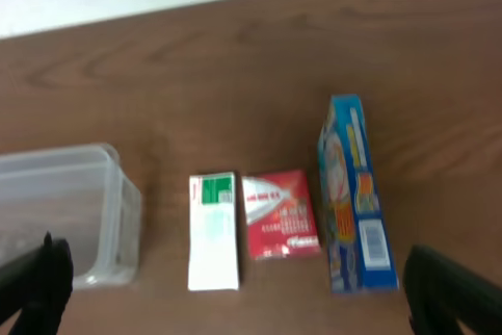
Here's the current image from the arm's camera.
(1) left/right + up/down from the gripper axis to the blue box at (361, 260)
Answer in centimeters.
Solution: Right by 9.2 cm; down by 11.1 cm.
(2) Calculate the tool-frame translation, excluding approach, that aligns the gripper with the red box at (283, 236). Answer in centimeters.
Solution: Right by 4.4 cm; down by 14.8 cm.
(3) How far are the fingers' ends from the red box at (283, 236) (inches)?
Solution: 9.8 in.
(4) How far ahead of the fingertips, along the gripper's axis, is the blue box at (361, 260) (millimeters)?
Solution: 122 mm.
